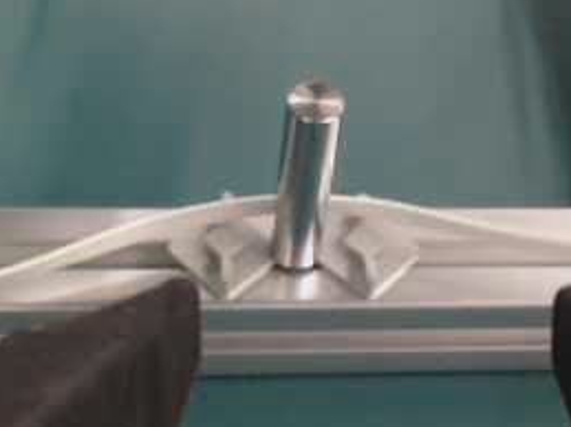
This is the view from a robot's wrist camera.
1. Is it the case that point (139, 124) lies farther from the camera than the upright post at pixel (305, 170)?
yes
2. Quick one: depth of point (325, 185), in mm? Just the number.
311
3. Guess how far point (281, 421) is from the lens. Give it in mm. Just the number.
339
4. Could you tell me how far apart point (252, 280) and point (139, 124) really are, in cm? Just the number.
8.9
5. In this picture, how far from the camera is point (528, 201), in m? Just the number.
0.392
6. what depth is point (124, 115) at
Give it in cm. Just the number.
40.0
